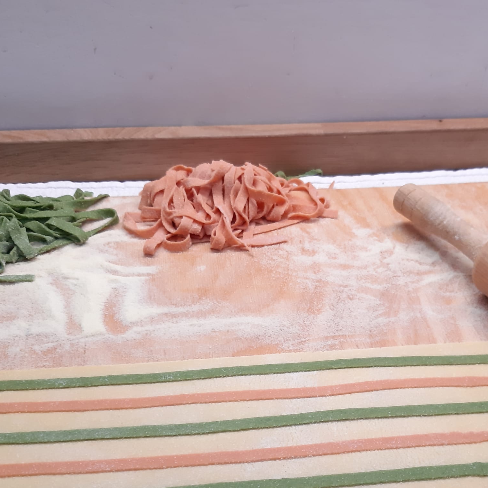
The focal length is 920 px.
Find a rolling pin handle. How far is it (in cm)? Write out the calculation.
Location: (437, 220)
Endpoints: (395, 192), (481, 248)
Span in pixels = √((481 - 395)² + (248 - 192)²) = 103 px
Actual span ≈ 8.4 cm
Depth = focal length × actual span / span in pixels = 920 × 8.4 / 103 = 75.0 cm
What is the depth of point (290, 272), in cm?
74.6
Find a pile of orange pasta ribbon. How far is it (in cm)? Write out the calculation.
Location: (222, 207)
Endpoints: (125, 215), (326, 199)
Span in pixels = √((326 - 125)² + (215 - 199)²) = 202 px
Actual span ≈ 17.2 cm
Depth = focal length × actual span / span in pixels = 920 × 17.2 / 202 = 78.3 cm
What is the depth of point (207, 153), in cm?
84.1
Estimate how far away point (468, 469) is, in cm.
61.0
